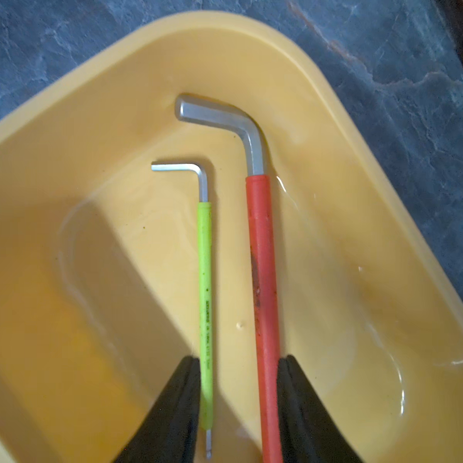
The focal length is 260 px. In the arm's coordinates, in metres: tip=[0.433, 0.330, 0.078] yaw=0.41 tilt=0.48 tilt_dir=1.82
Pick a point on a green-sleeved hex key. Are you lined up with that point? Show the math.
Green-sleeved hex key: pixel (205, 206)
Where the gripper would land: (228, 320)
Gap right in the picture ≈ -0.014 m
Gap up in the picture ≈ 0.063 m
Picture right, in the arm's axes = (cos(yaw), sin(yaw)) = (cos(0.41), sin(0.41)) = (0.917, 0.399)
Picture up, in the arm's axes = (-sin(yaw), cos(yaw)) = (-0.399, 0.917)
Move = gap right · picture right + gap up · picture up = -0.014 · (0.917, 0.399) + 0.063 · (-0.399, 0.917) = (-0.038, 0.052) m
New position = tip + move = (0.433, 0.330) + (-0.038, 0.052) = (0.395, 0.382) m
Length of the move = √((-0.038)² + 0.052²) = 0.064 m
Lined up (within 0.02 m)? 0.064 ≥ 0.02, so no
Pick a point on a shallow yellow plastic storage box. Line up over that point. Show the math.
Shallow yellow plastic storage box: pixel (48, 256)
Where the gripper would land: (228, 320)
Gap right in the picture ≈ -0.096 m
Gap up in the picture ≈ 0.036 m
Picture right, in the arm's axes = (cos(yaw), sin(yaw)) = (cos(0.41), sin(0.41)) = (0.917, 0.399)
Picture up, in the arm's axes = (-sin(yaw), cos(yaw)) = (-0.399, 0.917)
Move = gap right · picture right + gap up · picture up = -0.096 · (0.917, 0.399) + 0.036 · (-0.399, 0.917) = (-0.102, -0.005) m
New position = tip + move = (0.433, 0.330) + (-0.102, -0.005) = (0.331, 0.325) m
Length of the move = √((-0.102)² + (-0.005)²) = 0.102 m
Already lined up (within 0.02 m)? 0.102 ≥ 0.02, so no
